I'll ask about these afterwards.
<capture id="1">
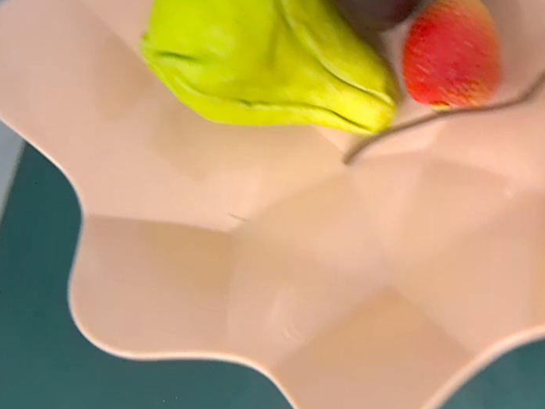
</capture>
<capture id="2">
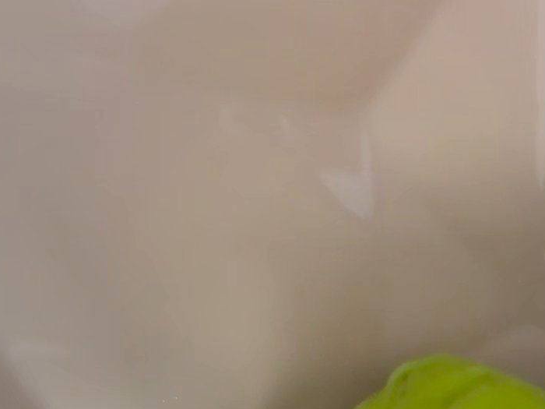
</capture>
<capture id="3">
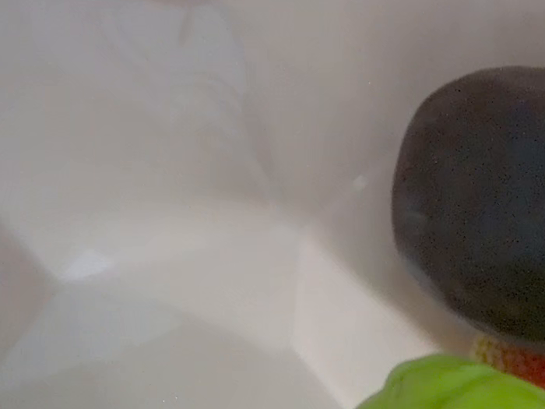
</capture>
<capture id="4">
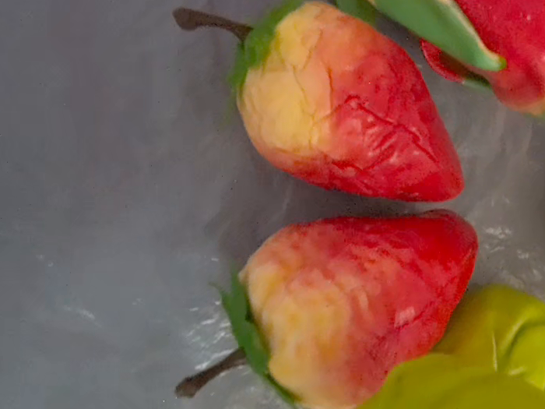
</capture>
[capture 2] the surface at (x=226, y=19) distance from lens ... 9 cm.
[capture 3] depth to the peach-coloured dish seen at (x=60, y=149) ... 12 cm.
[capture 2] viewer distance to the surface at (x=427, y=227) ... 9 cm.
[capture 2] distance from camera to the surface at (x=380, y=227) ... 9 cm.
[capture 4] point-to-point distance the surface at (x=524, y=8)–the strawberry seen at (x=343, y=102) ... 5 cm.
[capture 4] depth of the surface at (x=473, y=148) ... 18 cm.
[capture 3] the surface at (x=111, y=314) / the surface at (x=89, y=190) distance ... 3 cm.
